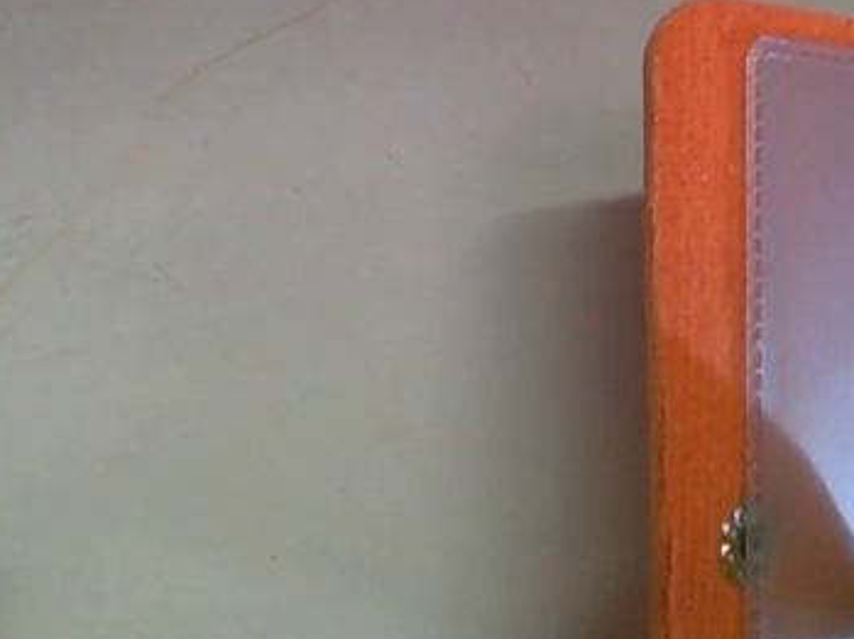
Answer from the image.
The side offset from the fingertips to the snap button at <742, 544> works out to 2.9 centimetres to the right.
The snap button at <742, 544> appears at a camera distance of 8.5 centimetres.
